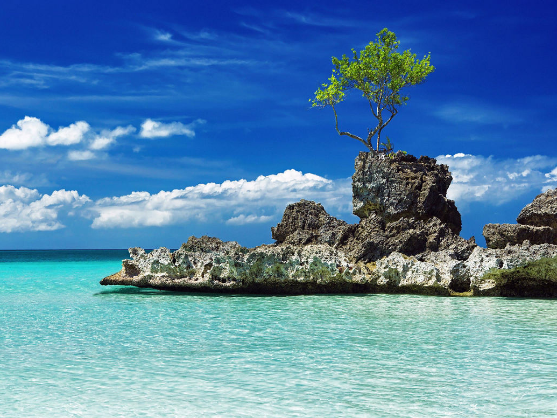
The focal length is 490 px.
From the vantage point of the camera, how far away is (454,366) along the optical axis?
21.5ft

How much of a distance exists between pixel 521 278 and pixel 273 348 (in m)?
8.90

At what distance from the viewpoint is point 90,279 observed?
22.5 metres

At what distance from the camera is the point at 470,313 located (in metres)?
10.9

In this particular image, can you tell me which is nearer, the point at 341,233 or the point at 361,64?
the point at 341,233

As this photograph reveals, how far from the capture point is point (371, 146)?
69.2 feet

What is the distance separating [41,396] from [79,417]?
872mm

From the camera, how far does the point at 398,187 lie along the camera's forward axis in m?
17.9

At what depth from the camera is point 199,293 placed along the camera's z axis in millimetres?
14384

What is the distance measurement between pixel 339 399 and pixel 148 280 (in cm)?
1033

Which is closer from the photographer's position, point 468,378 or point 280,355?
point 468,378

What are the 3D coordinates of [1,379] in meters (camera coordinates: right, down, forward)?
(-3.44, 2.12, 5.97)

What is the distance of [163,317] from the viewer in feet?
34.3

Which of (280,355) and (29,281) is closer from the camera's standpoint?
(280,355)

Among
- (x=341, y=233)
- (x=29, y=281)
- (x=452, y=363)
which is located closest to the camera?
(x=452, y=363)

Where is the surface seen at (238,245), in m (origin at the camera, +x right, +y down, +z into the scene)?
(-1.31, 1.19, 16.02)

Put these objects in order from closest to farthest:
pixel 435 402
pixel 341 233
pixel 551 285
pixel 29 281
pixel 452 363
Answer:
pixel 435 402 < pixel 452 363 < pixel 551 285 < pixel 341 233 < pixel 29 281

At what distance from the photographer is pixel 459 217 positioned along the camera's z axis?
18967 mm

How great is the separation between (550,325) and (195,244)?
1102 centimetres

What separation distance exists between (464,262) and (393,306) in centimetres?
341

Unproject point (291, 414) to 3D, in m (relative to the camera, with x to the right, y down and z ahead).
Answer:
(0.13, 2.04, 4.89)

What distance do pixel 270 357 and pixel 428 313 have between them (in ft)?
17.0

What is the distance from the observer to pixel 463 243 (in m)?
15.8
